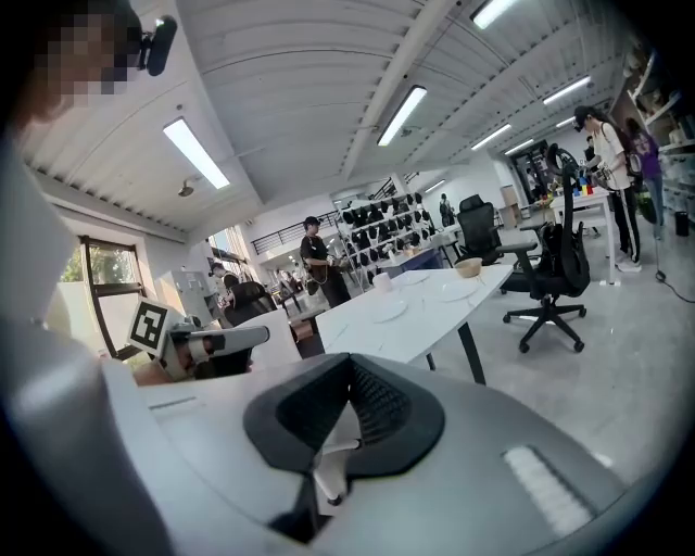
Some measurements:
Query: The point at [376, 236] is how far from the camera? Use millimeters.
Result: About 3230 millimeters.
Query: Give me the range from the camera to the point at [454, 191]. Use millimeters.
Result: About 4551 millimeters.
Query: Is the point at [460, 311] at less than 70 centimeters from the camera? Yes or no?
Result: Yes.
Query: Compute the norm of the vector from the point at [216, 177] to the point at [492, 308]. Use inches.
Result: About 136.0 inches.
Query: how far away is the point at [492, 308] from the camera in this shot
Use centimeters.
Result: About 134.9 centimeters.
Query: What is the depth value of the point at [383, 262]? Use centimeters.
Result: About 305.1 centimeters.
